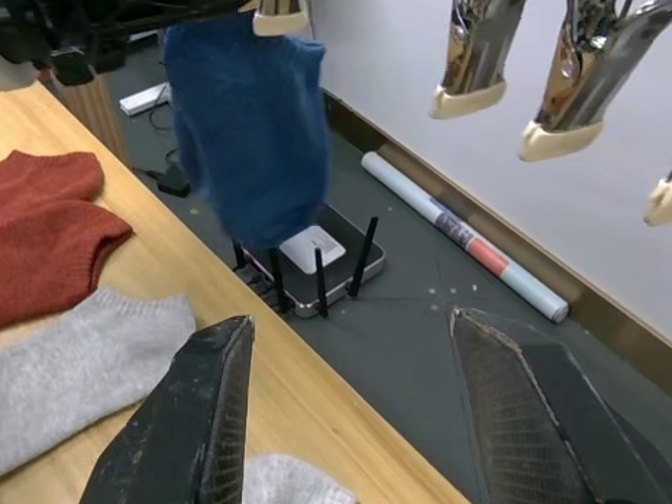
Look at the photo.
Q1. From the camera, how far is the spot at pixel <116, 228>?
A1. About 40.9 centimeters.

Q2. Work out whether the spot at pixel <397, 441> or the spot at pixel <174, 422> is the more distant one.
A2. The spot at pixel <397, 441>.

Q3. What depth would a depth sensor at the camera report for the spot at pixel <160, 12>?
A3. About 19.1 centimeters.

Q4. Quick check: how far is the spot at pixel <160, 12> from the spot at pixel <568, 264>?
A4. About 102.6 centimeters.

Q5. Any idea how far the spot at pixel <174, 422> is from the spot at pixel <358, 412>?
A5. About 26.7 centimeters.

